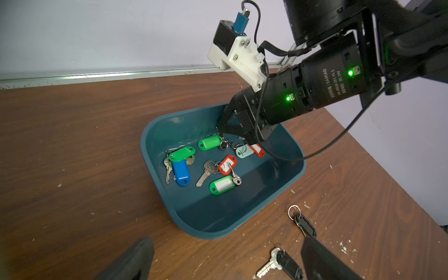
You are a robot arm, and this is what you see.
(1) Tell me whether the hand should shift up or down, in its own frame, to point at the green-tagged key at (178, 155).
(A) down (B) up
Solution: (A) down
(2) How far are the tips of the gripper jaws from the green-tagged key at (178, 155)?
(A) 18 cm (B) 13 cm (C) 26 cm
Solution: (A) 18 cm
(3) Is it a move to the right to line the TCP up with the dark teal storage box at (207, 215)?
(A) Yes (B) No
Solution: (B) No
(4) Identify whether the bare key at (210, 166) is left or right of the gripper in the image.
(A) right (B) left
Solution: (B) left
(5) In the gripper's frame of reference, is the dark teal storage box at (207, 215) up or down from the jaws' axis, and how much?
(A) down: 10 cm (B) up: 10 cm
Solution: (A) down: 10 cm
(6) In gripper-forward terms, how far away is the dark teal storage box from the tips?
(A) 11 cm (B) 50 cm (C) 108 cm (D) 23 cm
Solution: (A) 11 cm
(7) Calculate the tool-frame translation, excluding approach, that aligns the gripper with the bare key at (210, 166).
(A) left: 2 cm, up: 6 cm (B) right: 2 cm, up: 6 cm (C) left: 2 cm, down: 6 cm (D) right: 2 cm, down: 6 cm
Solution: (C) left: 2 cm, down: 6 cm
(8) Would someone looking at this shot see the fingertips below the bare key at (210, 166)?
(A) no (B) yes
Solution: (B) yes
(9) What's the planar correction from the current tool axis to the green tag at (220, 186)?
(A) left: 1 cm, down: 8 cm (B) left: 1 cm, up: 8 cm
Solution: (A) left: 1 cm, down: 8 cm
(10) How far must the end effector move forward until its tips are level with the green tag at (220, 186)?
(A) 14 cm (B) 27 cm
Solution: (A) 14 cm
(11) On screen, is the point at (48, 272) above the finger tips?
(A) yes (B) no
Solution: (B) no
